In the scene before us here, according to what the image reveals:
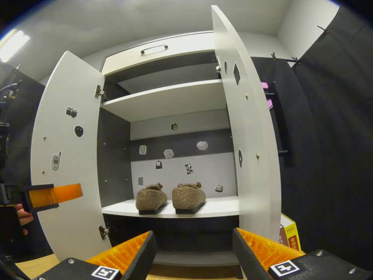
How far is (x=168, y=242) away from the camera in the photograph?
0.581 m

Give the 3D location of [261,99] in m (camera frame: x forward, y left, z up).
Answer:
(0.188, -0.096, 0.062)

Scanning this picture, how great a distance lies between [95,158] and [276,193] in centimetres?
54.7

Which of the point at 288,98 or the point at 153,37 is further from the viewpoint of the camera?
the point at 153,37

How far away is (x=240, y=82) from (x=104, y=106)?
0.525 metres

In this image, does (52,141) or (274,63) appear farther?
(274,63)

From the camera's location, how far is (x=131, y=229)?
2.112 feet

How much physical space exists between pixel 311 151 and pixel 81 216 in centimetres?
108.1

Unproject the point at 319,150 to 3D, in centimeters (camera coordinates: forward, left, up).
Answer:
(67.2, -73.7, -4.1)

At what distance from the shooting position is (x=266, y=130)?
0.177 metres

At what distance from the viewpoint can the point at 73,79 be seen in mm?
387

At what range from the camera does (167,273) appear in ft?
1.408

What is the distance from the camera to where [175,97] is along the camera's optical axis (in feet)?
1.962

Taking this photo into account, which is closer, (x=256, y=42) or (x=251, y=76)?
(x=251, y=76)

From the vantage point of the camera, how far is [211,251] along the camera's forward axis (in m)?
0.486

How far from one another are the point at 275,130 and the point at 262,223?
736 mm

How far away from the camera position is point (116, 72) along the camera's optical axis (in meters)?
0.565
